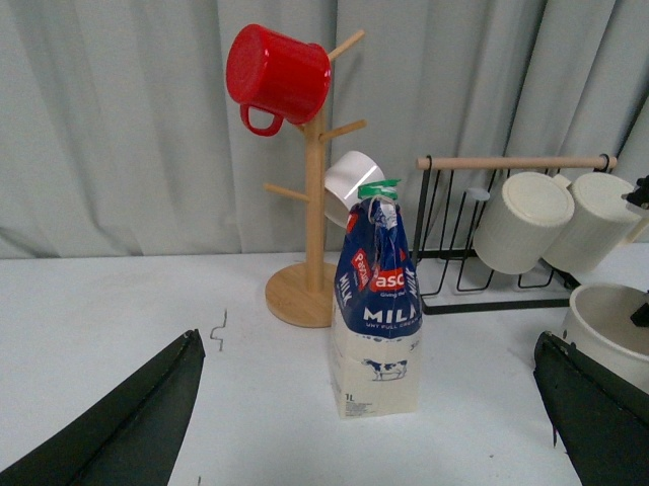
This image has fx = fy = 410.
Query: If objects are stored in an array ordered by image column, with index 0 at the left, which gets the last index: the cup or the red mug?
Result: the cup
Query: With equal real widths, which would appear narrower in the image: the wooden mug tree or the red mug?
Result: the wooden mug tree
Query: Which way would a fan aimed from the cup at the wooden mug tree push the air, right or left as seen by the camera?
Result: left
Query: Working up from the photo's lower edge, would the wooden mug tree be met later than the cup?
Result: no
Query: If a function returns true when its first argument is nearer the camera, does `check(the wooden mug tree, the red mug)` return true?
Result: no
